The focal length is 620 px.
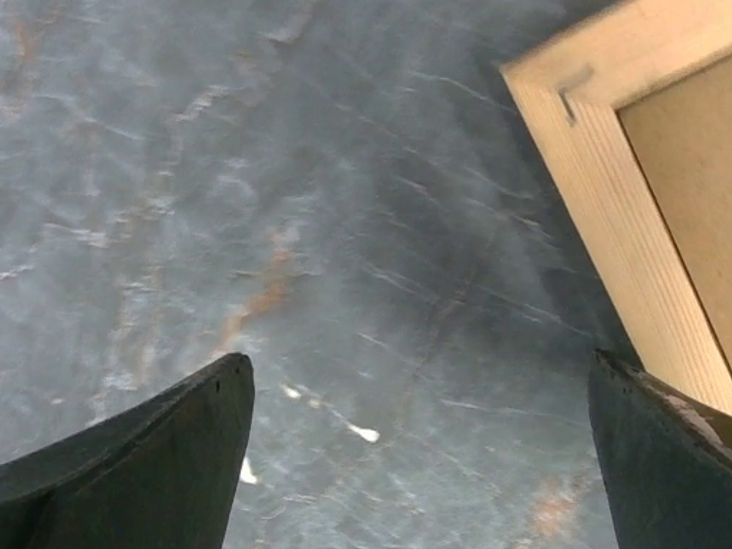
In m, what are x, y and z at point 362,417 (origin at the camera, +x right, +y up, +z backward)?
(-0.001, -0.040, -0.177)

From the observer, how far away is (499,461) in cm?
16.7

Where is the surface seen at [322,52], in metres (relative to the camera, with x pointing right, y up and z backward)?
(-0.009, 0.049, -0.141)

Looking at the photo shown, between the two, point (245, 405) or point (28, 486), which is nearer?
point (28, 486)

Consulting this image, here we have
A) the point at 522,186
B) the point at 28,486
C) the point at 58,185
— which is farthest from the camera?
the point at 58,185

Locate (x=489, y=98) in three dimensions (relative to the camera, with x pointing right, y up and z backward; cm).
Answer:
(2.6, 3.7, -13.2)

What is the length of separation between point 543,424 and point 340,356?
0.187 feet

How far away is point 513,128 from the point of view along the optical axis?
132 millimetres

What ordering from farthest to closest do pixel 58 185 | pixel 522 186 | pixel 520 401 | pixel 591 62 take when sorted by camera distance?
1. pixel 58 185
2. pixel 520 401
3. pixel 522 186
4. pixel 591 62

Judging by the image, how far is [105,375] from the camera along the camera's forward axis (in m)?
0.20

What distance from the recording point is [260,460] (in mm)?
197

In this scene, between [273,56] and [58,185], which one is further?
[58,185]

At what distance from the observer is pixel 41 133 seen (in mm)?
177

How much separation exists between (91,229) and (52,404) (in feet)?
0.24

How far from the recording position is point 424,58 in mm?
134

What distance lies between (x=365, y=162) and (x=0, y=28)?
10.2 centimetres

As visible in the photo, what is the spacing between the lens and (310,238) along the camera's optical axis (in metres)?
0.16

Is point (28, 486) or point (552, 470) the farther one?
point (552, 470)

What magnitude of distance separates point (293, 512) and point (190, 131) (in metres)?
0.12

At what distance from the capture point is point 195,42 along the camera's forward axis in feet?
0.49

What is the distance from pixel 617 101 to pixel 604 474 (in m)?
0.08

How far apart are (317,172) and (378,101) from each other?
23mm

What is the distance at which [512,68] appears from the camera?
12.6cm
